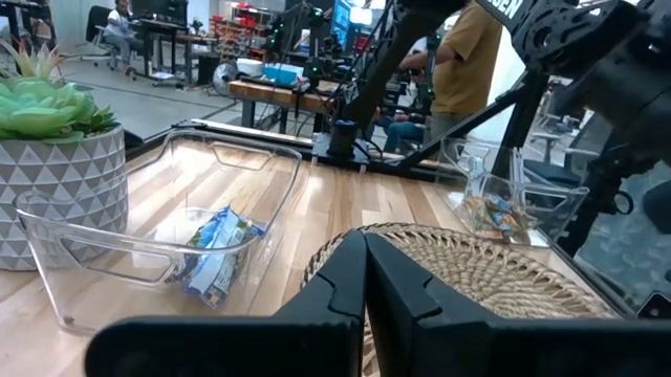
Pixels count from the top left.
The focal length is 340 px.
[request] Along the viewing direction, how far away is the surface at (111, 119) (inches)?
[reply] 14.2 inches.
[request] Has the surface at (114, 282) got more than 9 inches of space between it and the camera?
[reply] Yes.
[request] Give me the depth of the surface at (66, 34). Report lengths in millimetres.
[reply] 3644 millimetres.
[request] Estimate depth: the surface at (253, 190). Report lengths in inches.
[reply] 22.0 inches.
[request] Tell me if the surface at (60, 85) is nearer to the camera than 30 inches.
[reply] Yes.
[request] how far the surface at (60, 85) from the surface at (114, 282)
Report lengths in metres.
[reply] 0.198 metres.
